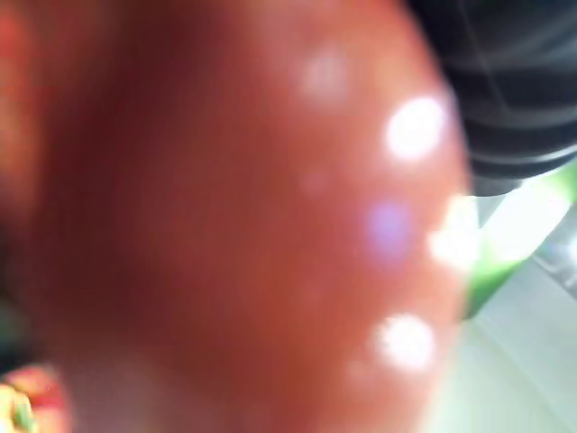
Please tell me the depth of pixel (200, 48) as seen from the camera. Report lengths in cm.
Pixel (200, 48) has a depth from the camera of 3.9 centimetres.
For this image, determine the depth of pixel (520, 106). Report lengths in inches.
Pixel (520, 106) sits 2.4 inches from the camera.
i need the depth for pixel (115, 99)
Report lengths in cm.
Pixel (115, 99) appears at a camera distance of 3.9 centimetres.
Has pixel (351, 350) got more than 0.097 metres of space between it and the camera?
no
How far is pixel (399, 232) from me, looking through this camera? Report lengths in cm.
Measured from the camera, pixel (399, 232) is 6.7 centimetres away.
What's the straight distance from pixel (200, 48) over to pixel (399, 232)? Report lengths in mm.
From pixel (200, 48) to pixel (399, 232) it is 55 millimetres.
